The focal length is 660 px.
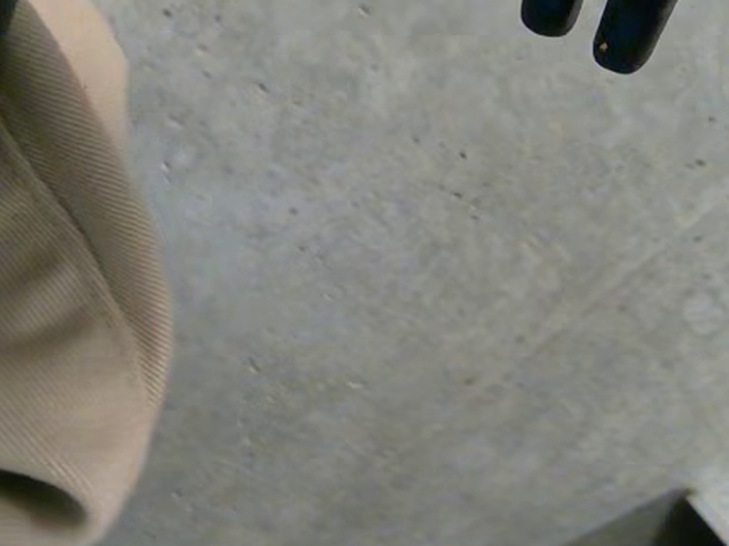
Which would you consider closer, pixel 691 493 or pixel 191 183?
pixel 191 183

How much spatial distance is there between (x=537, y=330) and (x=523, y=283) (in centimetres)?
7.2

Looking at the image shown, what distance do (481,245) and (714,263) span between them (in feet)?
1.00

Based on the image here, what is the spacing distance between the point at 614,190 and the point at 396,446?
1.222 ft

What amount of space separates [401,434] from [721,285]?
41.3cm

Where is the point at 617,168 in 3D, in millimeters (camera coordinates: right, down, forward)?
(247, -103, 646)

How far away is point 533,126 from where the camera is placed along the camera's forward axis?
593mm

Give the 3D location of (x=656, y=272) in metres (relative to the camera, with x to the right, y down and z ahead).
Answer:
(0.323, -0.002, 0.741)

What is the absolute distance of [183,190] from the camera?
0.53 meters

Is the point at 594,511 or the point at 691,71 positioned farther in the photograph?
the point at 594,511

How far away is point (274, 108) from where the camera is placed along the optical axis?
51.6 cm

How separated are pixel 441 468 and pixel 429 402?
11.7cm

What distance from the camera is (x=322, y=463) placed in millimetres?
762

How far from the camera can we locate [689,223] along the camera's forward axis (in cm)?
71.5

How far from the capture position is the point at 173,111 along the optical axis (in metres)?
0.49

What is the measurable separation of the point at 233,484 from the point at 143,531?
0.375 ft

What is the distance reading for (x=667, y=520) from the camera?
104.8 centimetres

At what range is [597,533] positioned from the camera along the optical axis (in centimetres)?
101.1

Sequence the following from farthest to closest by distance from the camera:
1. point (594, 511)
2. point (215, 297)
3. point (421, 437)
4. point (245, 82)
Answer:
point (594, 511) → point (421, 437) → point (215, 297) → point (245, 82)

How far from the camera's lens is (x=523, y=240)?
2.171ft

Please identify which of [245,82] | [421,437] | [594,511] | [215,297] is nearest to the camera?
[245,82]

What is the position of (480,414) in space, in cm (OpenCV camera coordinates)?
(13.4, 16.4, 79.0)

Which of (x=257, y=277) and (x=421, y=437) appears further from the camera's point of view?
(x=421, y=437)
